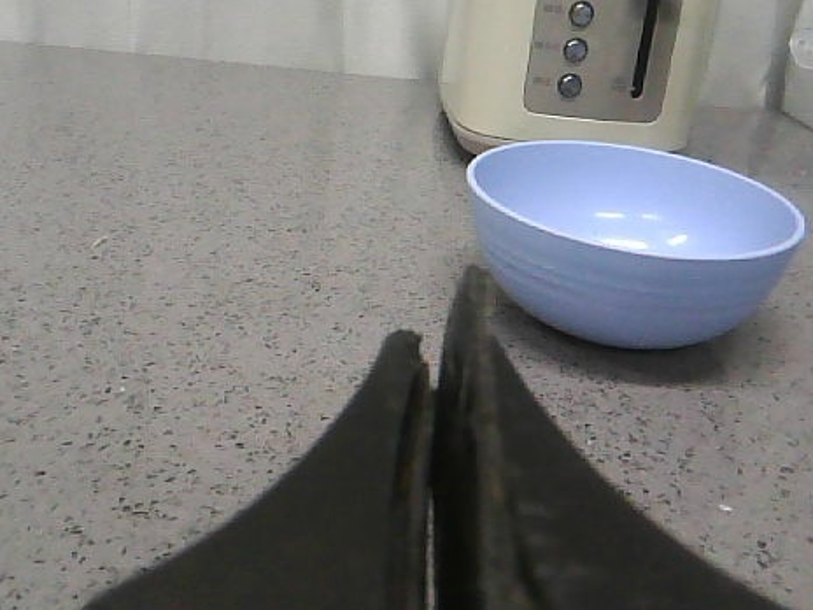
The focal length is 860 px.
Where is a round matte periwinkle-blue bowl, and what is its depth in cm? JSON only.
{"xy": [684, 269], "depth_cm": 29.2}
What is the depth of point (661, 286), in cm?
29.6
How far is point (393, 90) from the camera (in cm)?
73.0
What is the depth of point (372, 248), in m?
0.41
